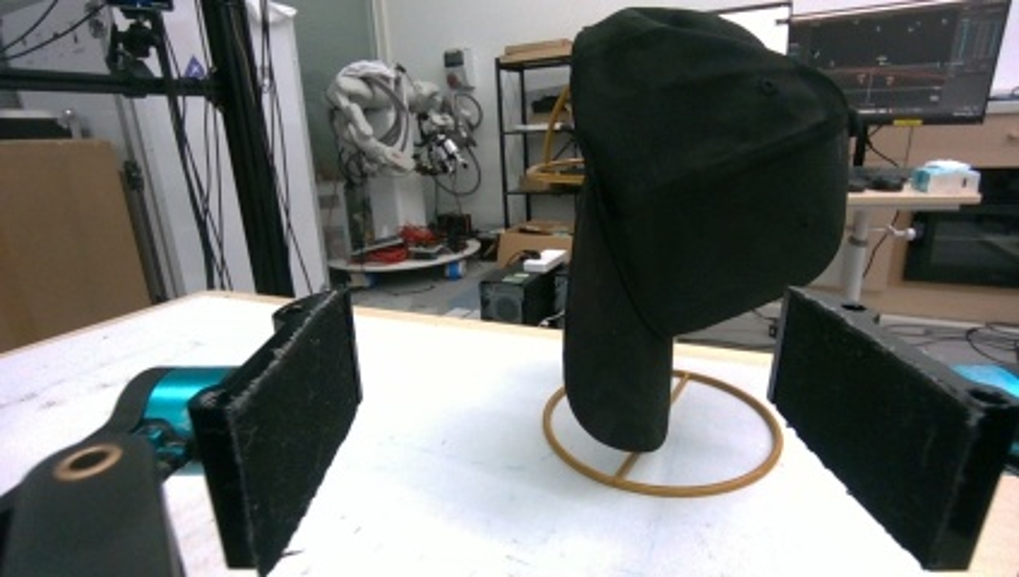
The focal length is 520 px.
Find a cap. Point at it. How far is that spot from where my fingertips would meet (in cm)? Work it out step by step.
Where the fingertips would meet: at (549, 328), depth ~ 11.2 cm
Cap: at (690, 181), depth ~ 23.7 cm
Forward = object depth - fingertip depth = 23.7 - 11.2 = 12.5 cm
Right of the fingertips ~ 7.4 cm
Down from the fingertips ~ -5.7 cm
Distance = sqrt(forward**2 + right**2 + down**2) = sqrt(12.5**2 + 7.4**2 + (-5.7)**2) = 15.6 cm
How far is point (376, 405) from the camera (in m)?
0.414
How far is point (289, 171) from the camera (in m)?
2.189
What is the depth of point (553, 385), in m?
0.429
